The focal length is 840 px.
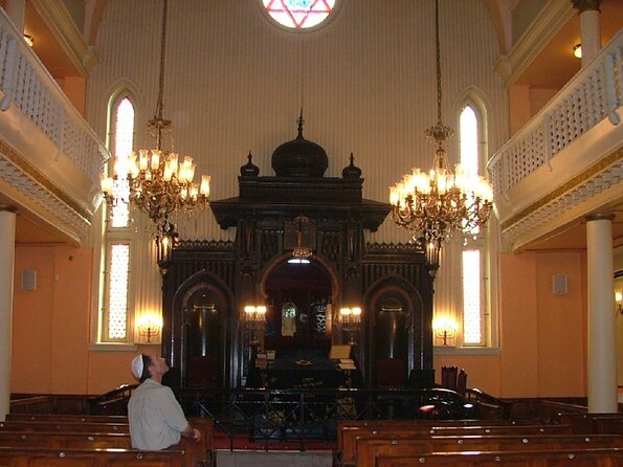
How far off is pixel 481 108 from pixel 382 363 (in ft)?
22.2

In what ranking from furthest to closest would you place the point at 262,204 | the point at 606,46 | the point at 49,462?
1. the point at 262,204
2. the point at 606,46
3. the point at 49,462

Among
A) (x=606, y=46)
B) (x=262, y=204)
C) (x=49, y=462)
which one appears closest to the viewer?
(x=49, y=462)

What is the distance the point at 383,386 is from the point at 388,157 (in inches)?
215

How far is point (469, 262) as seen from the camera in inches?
787

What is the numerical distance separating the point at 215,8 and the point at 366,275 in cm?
751

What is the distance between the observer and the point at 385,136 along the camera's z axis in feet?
66.2

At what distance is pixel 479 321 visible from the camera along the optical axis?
1978cm

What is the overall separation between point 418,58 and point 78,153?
8.48 meters

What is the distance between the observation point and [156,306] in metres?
19.1

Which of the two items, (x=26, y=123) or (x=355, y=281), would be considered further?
(x=355, y=281)

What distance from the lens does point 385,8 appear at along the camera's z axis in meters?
20.6

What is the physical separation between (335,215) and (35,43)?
7.43 m

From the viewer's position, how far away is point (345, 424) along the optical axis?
10.8m

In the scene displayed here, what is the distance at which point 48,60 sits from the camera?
737 inches

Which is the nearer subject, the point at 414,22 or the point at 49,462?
the point at 49,462

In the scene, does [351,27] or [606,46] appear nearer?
[606,46]

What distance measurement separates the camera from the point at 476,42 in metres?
20.5

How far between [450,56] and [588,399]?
948 centimetres

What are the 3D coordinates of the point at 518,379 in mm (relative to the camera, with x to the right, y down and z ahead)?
(4693, 3307, 19150)

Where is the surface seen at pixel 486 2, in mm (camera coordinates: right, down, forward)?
(4172, -5509, 20174)

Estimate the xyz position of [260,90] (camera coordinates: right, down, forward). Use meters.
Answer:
(-1.23, -3.42, 20.17)

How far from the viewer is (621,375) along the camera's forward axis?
59.1 ft
